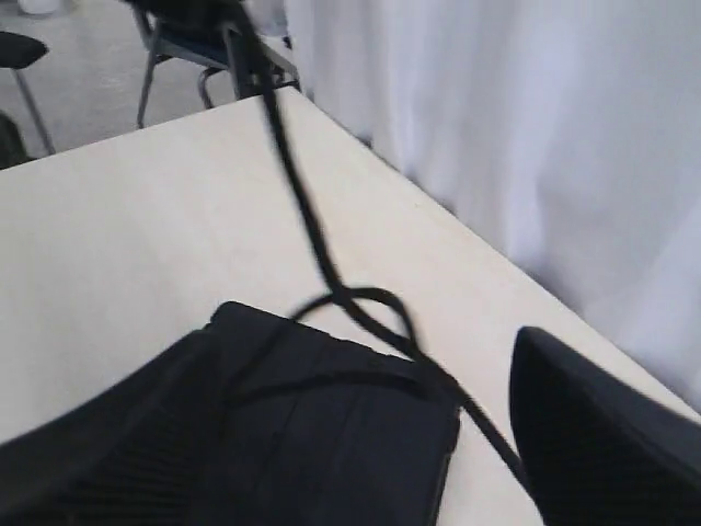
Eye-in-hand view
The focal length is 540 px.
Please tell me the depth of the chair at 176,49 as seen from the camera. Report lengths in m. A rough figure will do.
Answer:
It's roughly 1.60 metres from the lens.
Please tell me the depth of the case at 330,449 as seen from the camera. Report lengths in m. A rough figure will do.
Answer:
It's roughly 0.37 metres from the lens.
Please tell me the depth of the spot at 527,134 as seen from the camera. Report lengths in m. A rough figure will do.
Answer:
It's roughly 0.51 metres from the lens.
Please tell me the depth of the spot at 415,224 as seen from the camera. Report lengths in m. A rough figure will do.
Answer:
It's roughly 0.64 metres from the lens.
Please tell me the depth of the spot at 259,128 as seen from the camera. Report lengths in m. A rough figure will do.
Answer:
It's roughly 0.78 metres from the lens.
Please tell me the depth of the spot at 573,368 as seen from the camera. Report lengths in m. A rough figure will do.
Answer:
It's roughly 0.10 metres from the lens.
